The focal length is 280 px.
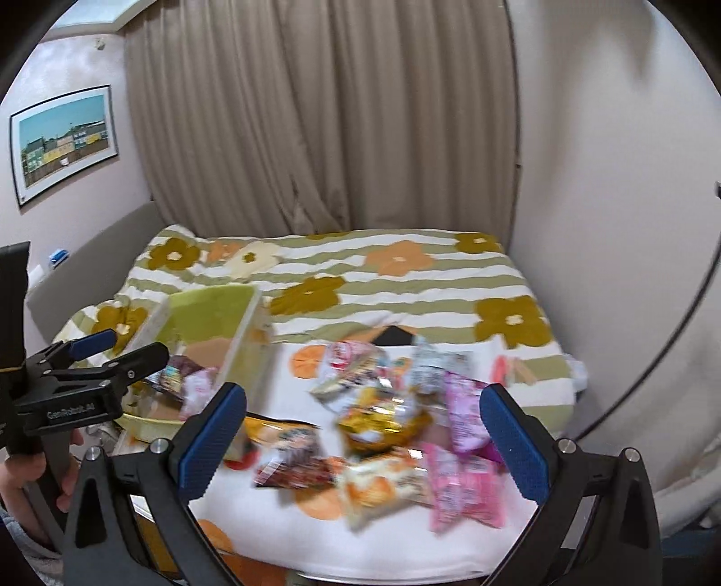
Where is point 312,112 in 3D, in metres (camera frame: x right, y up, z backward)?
(-0.239, 0.985, -1.130)

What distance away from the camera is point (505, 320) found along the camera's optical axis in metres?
0.81

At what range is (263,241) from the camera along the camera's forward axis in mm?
1382

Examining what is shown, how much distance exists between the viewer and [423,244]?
1.25 metres

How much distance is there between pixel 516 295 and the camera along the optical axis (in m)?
0.89

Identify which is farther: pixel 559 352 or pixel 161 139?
pixel 161 139

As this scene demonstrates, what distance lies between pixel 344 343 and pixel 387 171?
3.878 ft

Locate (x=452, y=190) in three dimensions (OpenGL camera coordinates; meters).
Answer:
(0.517, 0.645, -1.378)

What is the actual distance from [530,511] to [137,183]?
7.255ft

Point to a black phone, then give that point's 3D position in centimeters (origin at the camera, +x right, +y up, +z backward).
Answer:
(394, 336), at (10.6, -8.9, -82.5)

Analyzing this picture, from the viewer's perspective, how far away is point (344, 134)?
124.1 centimetres

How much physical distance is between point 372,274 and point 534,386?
728mm

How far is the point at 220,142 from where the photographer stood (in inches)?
48.56

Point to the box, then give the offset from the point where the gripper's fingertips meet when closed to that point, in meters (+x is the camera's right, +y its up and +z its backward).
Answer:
[212, 311], offset (-0.332, 0.026, -0.429)

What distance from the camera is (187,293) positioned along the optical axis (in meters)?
0.53

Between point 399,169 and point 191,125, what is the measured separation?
126.2 centimetres

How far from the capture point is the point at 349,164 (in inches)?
53.26

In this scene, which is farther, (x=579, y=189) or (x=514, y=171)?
(x=514, y=171)

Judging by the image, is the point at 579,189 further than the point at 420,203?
No
